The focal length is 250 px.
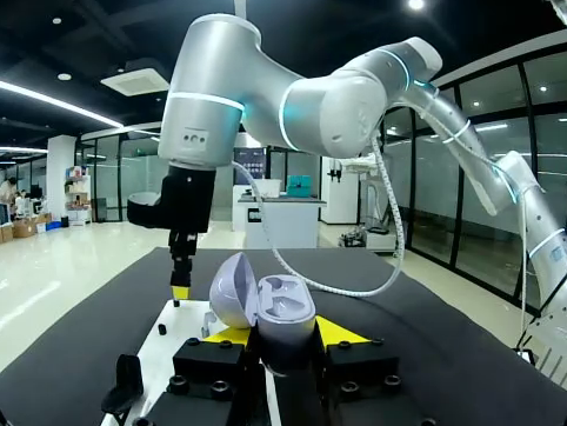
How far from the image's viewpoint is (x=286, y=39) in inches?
98.70

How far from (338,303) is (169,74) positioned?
4.015 m

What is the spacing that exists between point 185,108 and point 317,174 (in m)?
4.775

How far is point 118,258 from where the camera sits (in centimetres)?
249.0

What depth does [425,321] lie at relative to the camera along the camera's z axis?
31.3 centimetres

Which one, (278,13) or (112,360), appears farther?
(278,13)

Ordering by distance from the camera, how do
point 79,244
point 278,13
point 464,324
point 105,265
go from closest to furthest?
1. point 464,324
2. point 278,13
3. point 105,265
4. point 79,244

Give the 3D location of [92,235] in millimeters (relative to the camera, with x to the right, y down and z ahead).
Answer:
(-3469, 355, 3497)

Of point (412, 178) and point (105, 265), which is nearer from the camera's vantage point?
point (105, 265)

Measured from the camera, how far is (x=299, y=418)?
0.526 ft

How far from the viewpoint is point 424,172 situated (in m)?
3.075

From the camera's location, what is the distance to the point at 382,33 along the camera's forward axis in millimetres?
2146

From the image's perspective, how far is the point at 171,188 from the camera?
0.888ft

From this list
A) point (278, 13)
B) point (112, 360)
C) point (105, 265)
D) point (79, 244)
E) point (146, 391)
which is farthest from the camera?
point (79, 244)

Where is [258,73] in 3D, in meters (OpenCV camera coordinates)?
(-0.030, -0.160, 0.252)

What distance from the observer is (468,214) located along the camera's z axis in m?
2.252

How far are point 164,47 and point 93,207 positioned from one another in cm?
433.5

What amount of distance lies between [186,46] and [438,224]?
10.849ft

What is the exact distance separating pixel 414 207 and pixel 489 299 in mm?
1936

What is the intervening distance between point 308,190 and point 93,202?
5248 mm

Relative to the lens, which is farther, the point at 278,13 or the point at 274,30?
the point at 274,30

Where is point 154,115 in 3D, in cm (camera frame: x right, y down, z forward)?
(-288.7, -220.1, 472.2)

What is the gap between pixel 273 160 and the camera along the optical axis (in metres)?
4.793
